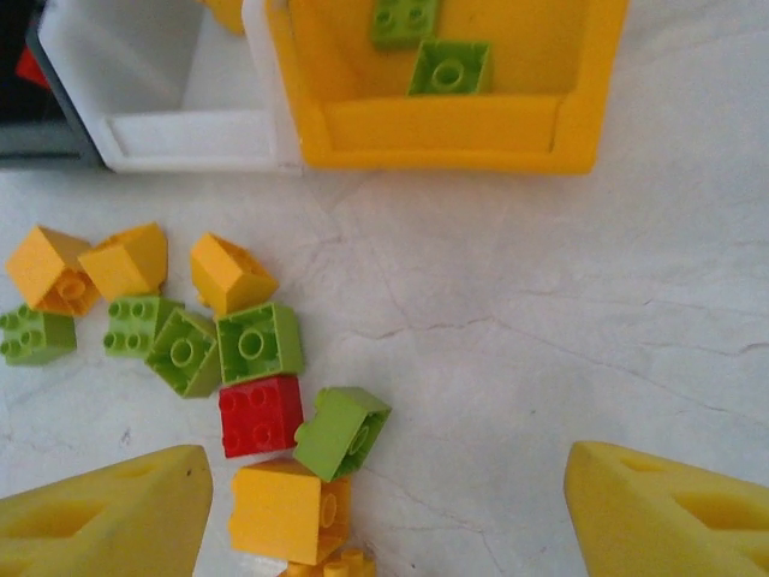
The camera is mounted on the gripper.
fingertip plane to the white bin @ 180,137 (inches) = 6.6
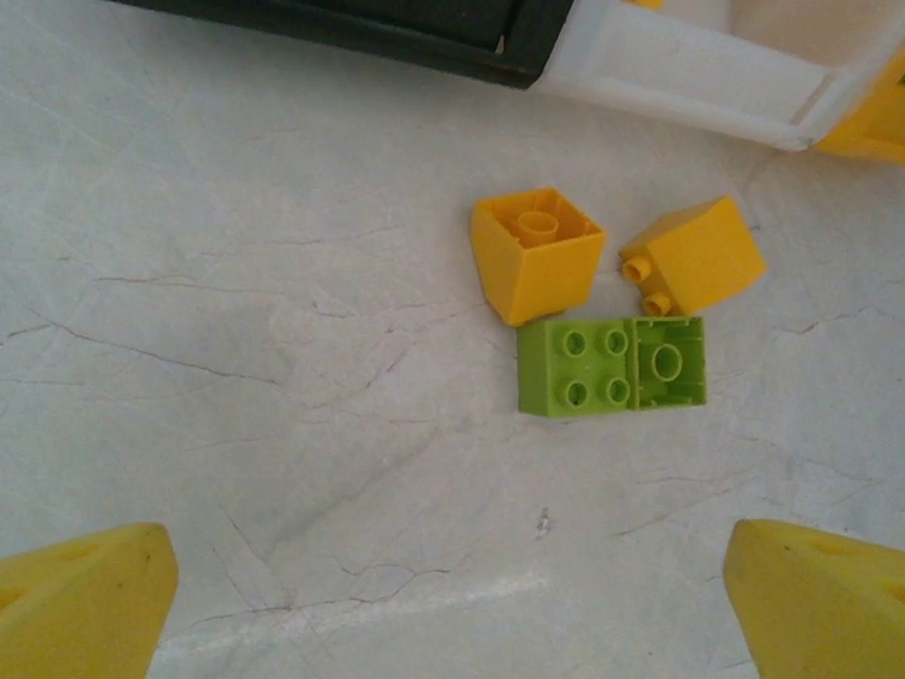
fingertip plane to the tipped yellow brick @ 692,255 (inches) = 4.7
